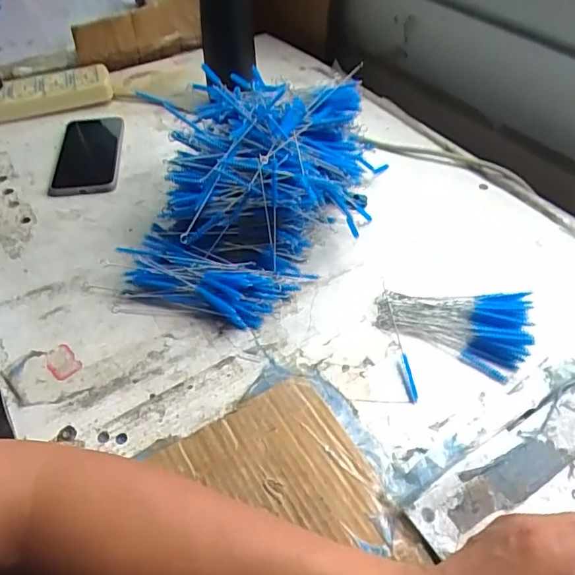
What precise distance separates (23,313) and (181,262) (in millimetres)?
161

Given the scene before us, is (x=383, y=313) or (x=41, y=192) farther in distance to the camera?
(x=41, y=192)

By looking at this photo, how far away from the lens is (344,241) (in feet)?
1.796

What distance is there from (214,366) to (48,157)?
42.3cm

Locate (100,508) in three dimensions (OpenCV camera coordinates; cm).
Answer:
(-10.7, 12.6, 28.8)

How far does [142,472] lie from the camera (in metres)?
0.309

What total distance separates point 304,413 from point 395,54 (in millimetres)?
641

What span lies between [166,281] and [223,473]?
0.192 meters

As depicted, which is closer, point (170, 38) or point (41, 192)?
point (41, 192)

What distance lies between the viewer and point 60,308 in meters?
0.482

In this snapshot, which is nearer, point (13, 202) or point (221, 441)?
point (221, 441)

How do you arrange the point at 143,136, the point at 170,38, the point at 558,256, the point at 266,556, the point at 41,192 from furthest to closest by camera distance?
1. the point at 170,38
2. the point at 143,136
3. the point at 41,192
4. the point at 558,256
5. the point at 266,556

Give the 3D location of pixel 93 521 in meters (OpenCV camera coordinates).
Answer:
(-0.110, 0.133, 0.285)

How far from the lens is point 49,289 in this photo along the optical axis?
1.642 feet

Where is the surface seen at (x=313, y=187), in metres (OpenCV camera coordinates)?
(0.025, -0.094, 0.474)

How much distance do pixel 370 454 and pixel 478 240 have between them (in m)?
0.298

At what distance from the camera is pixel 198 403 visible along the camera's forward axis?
1.364 ft

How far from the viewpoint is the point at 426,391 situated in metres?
0.424

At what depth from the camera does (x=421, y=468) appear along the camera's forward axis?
0.375 m

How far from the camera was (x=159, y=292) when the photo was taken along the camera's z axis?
0.483 metres

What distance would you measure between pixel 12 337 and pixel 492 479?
0.424m

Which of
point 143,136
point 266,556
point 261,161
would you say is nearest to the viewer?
point 266,556

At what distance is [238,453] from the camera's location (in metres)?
0.381
